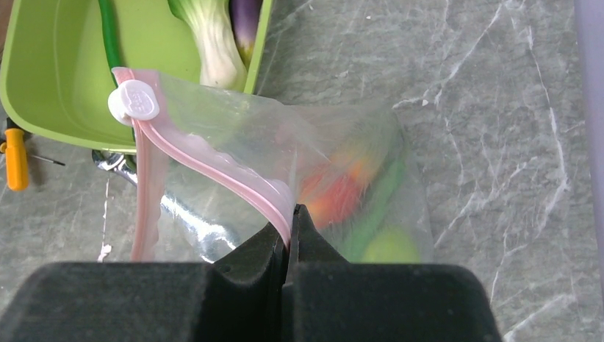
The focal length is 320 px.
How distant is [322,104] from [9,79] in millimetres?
353

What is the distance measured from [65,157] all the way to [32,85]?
9.1 cm

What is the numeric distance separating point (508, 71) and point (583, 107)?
101mm

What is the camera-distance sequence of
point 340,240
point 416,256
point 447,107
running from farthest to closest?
point 447,107 > point 416,256 > point 340,240

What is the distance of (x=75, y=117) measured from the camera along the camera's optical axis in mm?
413

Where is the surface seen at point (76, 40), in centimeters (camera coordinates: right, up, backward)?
(-29.7, 17.1, -41.7)

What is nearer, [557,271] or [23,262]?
[557,271]

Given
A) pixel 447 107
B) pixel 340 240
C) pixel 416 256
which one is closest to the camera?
pixel 340 240

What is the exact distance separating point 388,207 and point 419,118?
4.80 inches

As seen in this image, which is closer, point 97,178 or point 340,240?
point 340,240

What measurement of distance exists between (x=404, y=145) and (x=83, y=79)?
1.395 feet

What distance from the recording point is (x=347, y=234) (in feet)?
1.101

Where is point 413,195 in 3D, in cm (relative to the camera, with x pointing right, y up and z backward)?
(13.3, -2.9, -38.0)

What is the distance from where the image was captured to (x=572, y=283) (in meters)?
0.366

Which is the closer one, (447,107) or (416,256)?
(416,256)

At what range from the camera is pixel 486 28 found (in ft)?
1.329

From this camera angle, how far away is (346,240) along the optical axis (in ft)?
1.093

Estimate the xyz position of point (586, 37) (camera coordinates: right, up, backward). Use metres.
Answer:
(0.363, 0.171, -0.397)

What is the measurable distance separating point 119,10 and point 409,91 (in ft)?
1.317

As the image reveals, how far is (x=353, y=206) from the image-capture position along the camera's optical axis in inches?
13.50

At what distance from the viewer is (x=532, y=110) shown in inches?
15.37

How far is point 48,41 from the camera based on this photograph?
38.7 centimetres

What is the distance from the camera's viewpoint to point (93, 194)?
405mm
